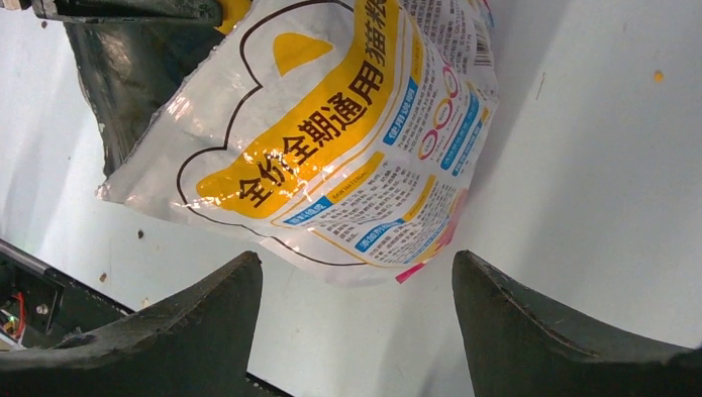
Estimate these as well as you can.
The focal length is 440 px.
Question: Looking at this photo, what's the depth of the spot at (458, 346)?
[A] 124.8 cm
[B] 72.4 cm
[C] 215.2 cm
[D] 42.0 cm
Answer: [D]

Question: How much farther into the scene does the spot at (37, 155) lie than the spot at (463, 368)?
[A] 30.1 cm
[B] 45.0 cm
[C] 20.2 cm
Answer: [C]

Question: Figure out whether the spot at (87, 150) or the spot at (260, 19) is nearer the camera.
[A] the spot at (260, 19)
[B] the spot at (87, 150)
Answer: [A]

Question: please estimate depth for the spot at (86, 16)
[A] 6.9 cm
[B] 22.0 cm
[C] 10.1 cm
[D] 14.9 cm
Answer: [B]

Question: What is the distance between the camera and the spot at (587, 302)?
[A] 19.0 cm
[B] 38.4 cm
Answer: [B]

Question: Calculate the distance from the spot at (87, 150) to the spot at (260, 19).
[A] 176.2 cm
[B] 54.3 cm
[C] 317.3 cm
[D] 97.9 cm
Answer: [B]

